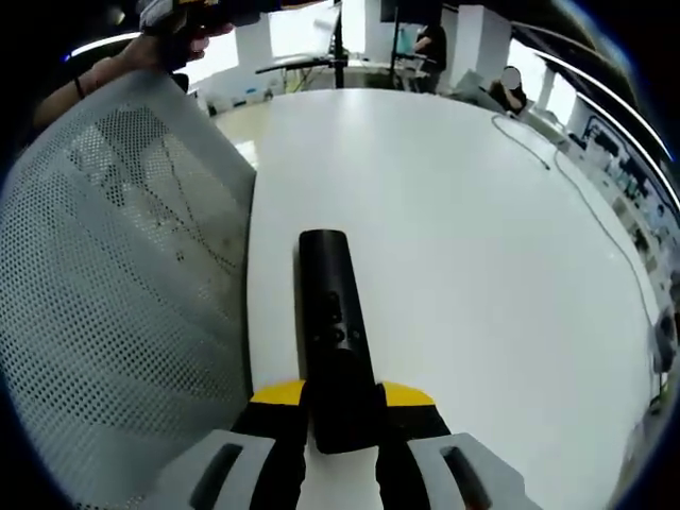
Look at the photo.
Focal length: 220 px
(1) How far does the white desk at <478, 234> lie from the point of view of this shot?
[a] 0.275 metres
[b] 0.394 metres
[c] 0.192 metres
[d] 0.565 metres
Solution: c
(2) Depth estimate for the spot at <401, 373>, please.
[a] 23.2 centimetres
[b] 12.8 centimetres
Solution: b
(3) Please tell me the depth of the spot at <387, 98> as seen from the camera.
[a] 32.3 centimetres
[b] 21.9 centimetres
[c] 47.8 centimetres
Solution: c
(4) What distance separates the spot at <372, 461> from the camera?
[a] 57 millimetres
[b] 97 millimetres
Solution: b
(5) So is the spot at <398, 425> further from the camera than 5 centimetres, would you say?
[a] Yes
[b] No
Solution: a
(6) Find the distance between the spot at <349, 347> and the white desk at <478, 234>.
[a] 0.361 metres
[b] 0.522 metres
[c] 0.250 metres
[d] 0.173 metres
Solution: d
